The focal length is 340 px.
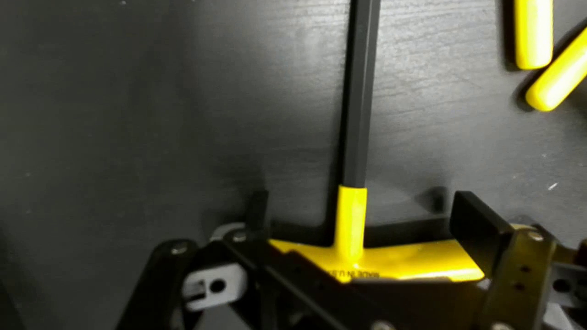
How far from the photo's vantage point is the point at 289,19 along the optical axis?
0.15 meters

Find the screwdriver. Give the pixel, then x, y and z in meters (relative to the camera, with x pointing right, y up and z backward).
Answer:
(353, 201), at (0.026, -0.016, -0.152)

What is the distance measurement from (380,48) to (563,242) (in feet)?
0.46

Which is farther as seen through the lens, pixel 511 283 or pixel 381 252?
pixel 381 252

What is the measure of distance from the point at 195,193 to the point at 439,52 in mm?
130

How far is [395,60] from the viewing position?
0.15 m

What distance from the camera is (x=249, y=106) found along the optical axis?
15.2 cm

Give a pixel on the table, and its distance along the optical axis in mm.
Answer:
[137, 114], 150 mm

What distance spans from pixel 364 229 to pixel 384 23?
0.319ft

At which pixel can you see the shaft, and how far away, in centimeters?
[361, 101], 15.0 centimeters

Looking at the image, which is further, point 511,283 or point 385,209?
point 385,209

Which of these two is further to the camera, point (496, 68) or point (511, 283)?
point (496, 68)

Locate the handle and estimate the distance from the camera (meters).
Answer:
(351,256), 0.154 meters

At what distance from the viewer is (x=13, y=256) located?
160mm

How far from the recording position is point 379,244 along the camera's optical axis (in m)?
0.17

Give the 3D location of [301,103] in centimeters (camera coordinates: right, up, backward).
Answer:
(0.2, 2.8, -15.4)

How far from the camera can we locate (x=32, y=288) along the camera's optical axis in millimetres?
163

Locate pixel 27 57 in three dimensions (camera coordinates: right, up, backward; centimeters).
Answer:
(-11.3, 4.6, -14.2)

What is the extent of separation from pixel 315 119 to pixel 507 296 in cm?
10.1

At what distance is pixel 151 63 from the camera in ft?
0.48

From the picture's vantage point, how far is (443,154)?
0.16 meters
